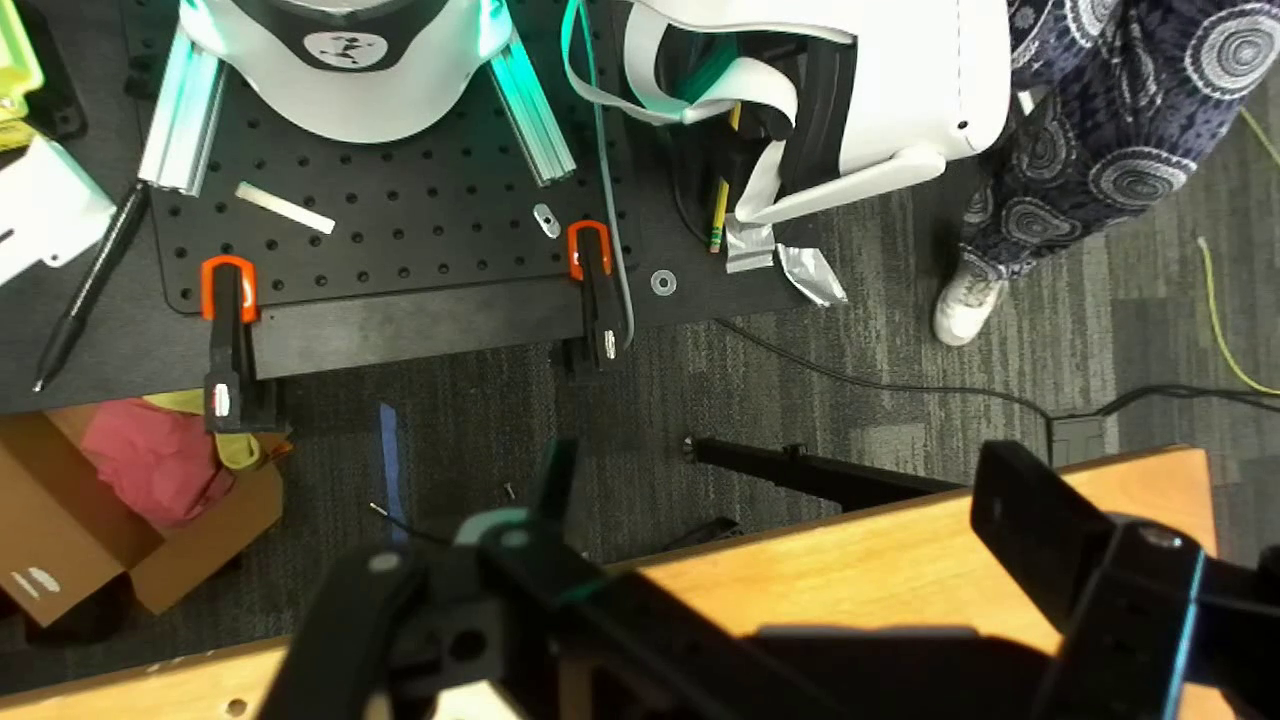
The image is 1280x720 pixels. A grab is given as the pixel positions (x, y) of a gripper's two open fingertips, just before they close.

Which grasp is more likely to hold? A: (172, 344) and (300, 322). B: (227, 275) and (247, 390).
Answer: A

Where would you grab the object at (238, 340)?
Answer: [[197, 343], [266, 342]]

